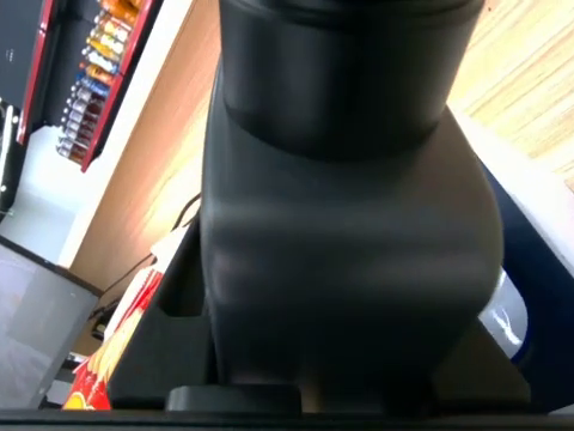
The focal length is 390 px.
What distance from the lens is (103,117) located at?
6.053 ft

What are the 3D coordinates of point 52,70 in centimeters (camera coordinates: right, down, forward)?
(-109.7, -68.1, 176.2)

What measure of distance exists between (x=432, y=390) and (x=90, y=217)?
0.484 meters

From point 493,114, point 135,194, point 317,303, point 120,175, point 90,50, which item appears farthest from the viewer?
point 90,50

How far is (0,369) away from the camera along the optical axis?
597 millimetres

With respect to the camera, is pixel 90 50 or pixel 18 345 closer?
pixel 18 345

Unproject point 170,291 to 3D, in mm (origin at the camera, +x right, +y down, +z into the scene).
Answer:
(-26, 17, 85)

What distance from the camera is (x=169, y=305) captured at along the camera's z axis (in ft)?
0.274

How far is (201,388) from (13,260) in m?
0.581

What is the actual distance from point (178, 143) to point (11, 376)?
1.581ft

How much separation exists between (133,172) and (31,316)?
291mm

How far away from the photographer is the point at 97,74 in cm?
172.4

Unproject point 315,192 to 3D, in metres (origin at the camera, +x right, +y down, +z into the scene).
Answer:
(0.004, -0.003, 0.053)

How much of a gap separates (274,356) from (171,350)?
2.4cm

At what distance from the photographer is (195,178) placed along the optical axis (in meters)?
0.516

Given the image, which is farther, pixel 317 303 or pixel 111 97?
pixel 111 97

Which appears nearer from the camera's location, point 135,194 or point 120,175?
point 120,175

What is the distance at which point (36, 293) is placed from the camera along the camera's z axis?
539 mm

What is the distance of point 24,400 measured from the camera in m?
0.627

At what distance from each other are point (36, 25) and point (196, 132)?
173.1cm

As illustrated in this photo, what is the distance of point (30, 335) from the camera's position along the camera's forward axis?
570 mm

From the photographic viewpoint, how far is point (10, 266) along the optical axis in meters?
0.522

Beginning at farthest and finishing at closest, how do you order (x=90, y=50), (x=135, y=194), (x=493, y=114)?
1. (x=90, y=50)
2. (x=135, y=194)
3. (x=493, y=114)
